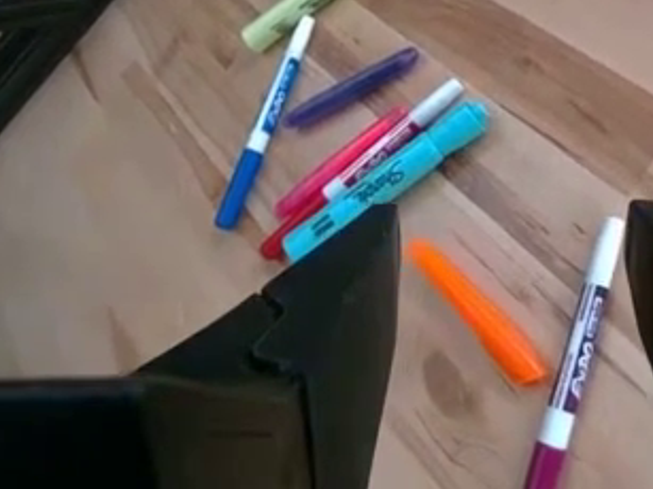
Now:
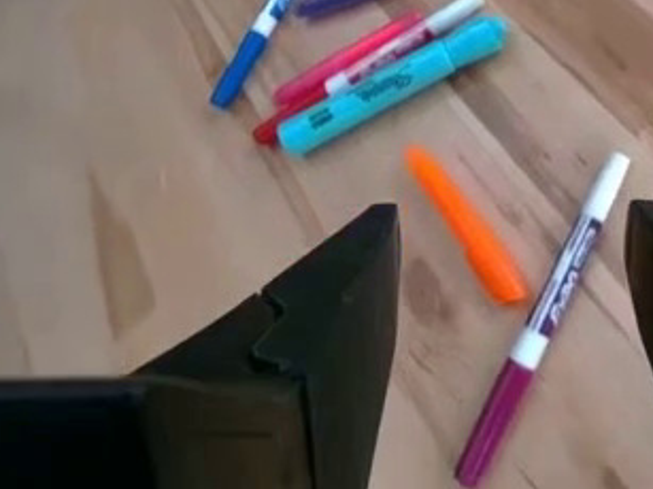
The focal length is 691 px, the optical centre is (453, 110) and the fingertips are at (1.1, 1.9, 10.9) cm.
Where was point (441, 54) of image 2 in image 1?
[428, 145]
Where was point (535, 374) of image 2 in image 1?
[567, 453]
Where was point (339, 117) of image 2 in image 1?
[340, 222]
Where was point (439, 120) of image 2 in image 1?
[436, 210]
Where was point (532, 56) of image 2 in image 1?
[516, 133]
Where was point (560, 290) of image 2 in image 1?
[577, 362]
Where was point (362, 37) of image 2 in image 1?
[352, 139]
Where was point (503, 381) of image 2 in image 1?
[536, 465]
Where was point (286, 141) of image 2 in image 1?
[292, 253]
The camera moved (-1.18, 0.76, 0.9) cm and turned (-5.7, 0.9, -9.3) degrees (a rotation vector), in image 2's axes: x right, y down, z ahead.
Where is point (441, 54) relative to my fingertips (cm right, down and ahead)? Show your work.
Same point in image 1: (428, 145)
Lens distortion: small
With the camera's turn undone = (428, 145) rotated by (5.7, -0.9, 9.3) degrees = (417, 71)
Disparity in x = 417 - 441 = -24 px
Pixels from centre = 417 - 453 = -36 px
Depth = (focal length * move right - pixels from centre * move ahead) / disparity = (691 * (-1.18) - (-36) * 0.9) / (-24) = (-815.38 - (-32.4)) / (-24) = -782.98 / (-24) = 32.6 cm
Right of the camera = (x - centre x) * depth / focal length = (441 - 453) * 32.6 / 691 = -0.6 cm
Down from the camera = (y - centre y) * depth / focal length = (54 - 110) * 32.6 / 691 = -2.6 cm
Offset = (right, down, depth) - fingertips = (-0.6, -2.6, 32.6) - (1.1, 1.9, 10.9) = (-1.7, -4.5, 21.7) cm
Would the fingertips close on that exact spot? no
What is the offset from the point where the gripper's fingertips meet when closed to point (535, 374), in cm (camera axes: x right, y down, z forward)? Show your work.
Same point in image 1: (567, 453)
Lens distortion: small
With the camera's turn undone = (567, 453) rotated by (5.7, -0.9, 9.3) degrees = (502, 383)
Disparity in x = 502 - 535 = -33 px
Pixels from centre = 502 - 453 = 49 px
Depth = (focal length * move right - pixels from centre * move ahead) / disparity = (691 * (-1.18) - 49 * 0.9) / (-33) = (-815.38 - 44.1) / (-33) = -859.48 / (-33) = 26.0 cm
Right of the camera = (x - centre x) * depth / focal length = (535 - 453) * 26.0 / 691 = 3.1 cm
Down from the camera = (y - centre y) * depth / focal length = (374 - 110) * 26.0 / 691 = 9.9 cm
Offset = (right, down, depth) - fingertips = (3.1, 9.9, 26.0) - (1.1, 1.9, 10.9) = (2.0, 8.0, 15.1) cm
Would the fingertips close on that exact spot? no
